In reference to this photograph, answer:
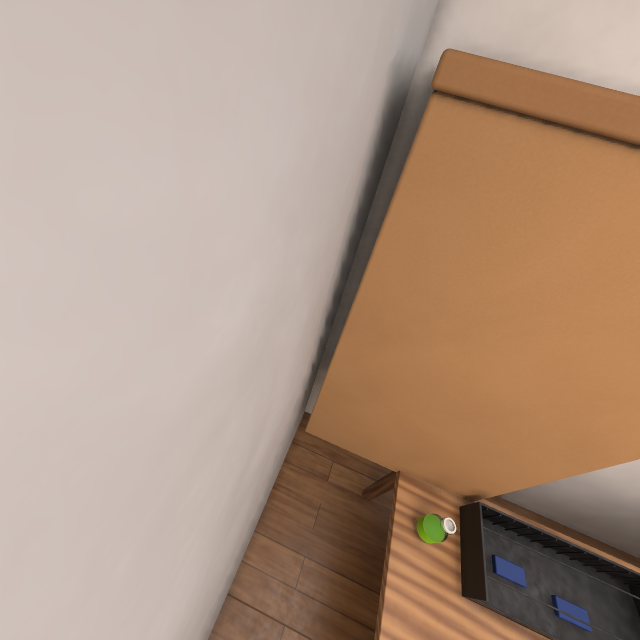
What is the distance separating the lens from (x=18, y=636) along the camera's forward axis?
0.339ft

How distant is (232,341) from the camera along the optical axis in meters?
0.195

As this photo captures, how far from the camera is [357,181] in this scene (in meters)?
0.447

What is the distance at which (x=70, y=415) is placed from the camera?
0.290ft

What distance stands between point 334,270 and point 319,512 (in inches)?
69.31

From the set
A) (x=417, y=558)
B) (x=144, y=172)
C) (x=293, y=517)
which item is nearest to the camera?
(x=144, y=172)

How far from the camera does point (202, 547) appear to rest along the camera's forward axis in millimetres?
365

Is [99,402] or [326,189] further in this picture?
[326,189]

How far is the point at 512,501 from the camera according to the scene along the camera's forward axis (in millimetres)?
1930

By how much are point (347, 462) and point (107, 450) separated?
2096mm

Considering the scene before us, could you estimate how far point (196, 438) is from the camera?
0.199m

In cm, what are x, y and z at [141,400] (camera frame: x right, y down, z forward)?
(-8.4, 3.8, 12.1)

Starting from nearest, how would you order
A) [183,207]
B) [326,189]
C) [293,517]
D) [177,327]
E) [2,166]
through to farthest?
[2,166]
[183,207]
[177,327]
[326,189]
[293,517]

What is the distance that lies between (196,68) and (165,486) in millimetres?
229

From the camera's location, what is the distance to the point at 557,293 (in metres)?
0.477

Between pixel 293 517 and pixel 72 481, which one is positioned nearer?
pixel 72 481

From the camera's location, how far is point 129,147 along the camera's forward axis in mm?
74

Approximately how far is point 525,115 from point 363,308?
1.411 feet

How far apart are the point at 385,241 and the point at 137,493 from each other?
51.4 cm

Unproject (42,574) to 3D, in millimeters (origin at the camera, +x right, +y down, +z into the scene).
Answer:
(-111, 102, 103)

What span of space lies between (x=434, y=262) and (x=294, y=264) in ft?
1.176

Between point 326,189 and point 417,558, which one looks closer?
point 326,189

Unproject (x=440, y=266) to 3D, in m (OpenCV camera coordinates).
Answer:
(0.242, -0.108, 0.518)
